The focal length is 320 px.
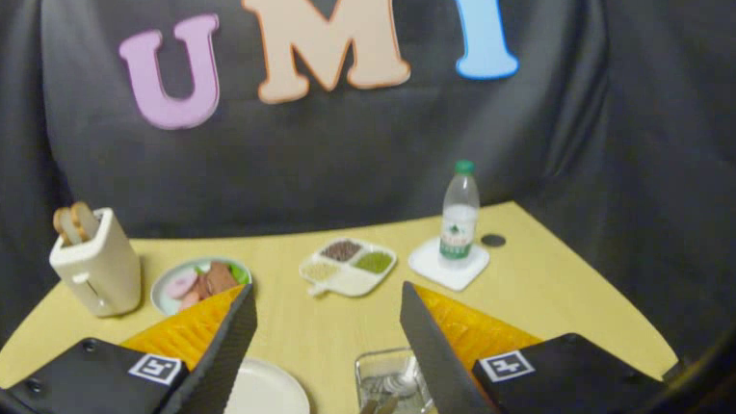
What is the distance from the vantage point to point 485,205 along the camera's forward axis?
0.814 metres

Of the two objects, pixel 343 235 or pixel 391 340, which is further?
pixel 343 235

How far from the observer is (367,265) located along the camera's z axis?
57.6 centimetres

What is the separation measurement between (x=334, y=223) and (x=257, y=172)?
0.832 ft

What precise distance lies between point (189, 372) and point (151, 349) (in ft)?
0.067

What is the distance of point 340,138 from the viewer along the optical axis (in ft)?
2.403

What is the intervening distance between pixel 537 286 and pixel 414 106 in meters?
0.525

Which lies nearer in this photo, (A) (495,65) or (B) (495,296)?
(B) (495,296)

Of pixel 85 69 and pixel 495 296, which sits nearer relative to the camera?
pixel 495 296

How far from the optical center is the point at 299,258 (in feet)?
2.027

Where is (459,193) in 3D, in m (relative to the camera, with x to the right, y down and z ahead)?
(0.148, -0.023, 0.499)

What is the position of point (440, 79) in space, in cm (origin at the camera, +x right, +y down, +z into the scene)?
(18.2, -34.2, 68.4)

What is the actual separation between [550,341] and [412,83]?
71.7 centimetres

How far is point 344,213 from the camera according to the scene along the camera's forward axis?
0.826 m

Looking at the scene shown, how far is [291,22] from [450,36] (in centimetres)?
38.4

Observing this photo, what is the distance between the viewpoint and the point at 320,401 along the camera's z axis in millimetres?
338

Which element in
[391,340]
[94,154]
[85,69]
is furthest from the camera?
[94,154]

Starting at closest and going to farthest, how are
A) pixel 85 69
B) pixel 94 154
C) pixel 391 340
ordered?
pixel 391 340 < pixel 85 69 < pixel 94 154

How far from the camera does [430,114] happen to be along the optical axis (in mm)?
722

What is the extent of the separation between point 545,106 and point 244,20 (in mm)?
805

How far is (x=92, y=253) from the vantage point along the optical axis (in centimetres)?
39.3

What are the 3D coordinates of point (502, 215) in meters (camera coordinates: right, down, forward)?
(0.301, 0.029, 0.665)

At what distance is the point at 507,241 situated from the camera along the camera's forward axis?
592 millimetres
